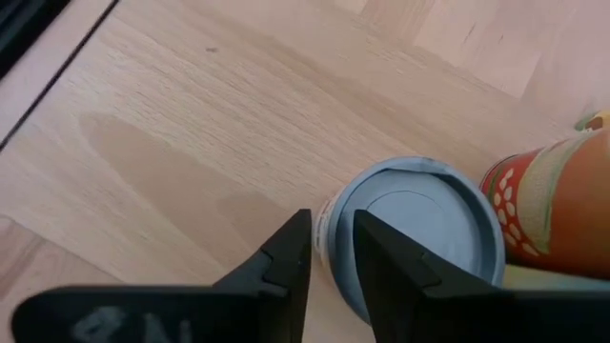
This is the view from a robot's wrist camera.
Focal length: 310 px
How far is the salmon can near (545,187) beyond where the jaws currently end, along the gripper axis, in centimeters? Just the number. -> 2.5
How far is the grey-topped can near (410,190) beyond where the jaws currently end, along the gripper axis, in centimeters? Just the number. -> 1.3
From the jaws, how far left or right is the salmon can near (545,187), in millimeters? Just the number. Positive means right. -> 93
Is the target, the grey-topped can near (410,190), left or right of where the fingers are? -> right
